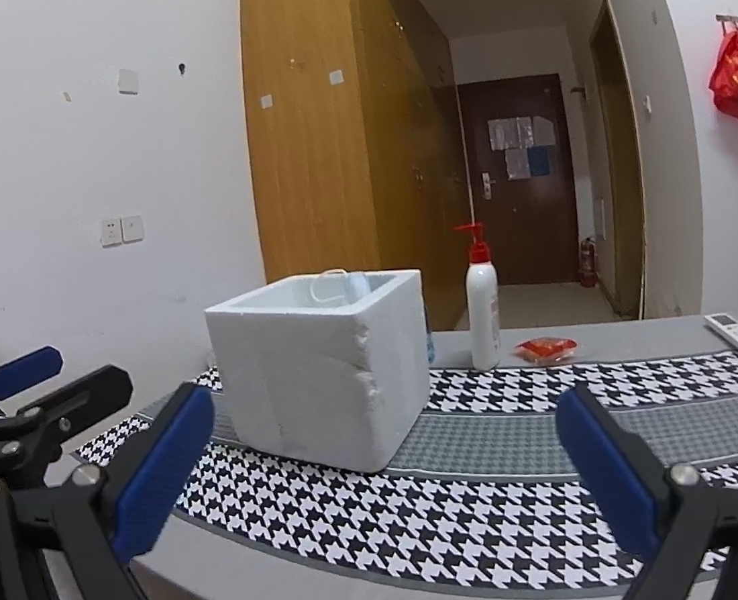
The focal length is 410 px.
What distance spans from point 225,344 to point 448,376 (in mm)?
306

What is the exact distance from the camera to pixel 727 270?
3.450 feet

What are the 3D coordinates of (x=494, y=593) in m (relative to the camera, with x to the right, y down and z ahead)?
(0.079, 0.193, 0.209)

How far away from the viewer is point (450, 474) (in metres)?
0.35

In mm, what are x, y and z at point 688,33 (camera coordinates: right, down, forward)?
(1126, -911, 878)

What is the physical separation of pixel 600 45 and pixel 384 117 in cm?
177.1

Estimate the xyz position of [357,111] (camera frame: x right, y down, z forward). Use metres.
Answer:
(-0.049, -0.757, 1.540)

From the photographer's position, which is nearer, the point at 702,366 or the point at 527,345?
the point at 702,366

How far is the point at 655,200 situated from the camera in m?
1.59

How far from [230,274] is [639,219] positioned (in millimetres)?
2584

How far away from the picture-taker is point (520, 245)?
12.517 feet

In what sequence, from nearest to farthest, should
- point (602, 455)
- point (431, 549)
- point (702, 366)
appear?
point (602, 455) < point (431, 549) < point (702, 366)

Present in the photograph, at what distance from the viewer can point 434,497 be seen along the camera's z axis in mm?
321

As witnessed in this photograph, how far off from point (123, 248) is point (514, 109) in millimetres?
3598

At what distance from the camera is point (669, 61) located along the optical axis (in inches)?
41.20

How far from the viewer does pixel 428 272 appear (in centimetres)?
235.7

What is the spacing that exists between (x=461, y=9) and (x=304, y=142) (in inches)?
92.52

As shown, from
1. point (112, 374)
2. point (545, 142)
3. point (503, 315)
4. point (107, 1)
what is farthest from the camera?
point (545, 142)

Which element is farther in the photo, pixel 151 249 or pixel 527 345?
pixel 151 249

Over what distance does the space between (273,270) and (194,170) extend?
0.61 metres

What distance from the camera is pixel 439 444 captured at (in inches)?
15.66

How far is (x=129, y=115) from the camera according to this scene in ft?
3.79

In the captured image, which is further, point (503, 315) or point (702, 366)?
point (503, 315)
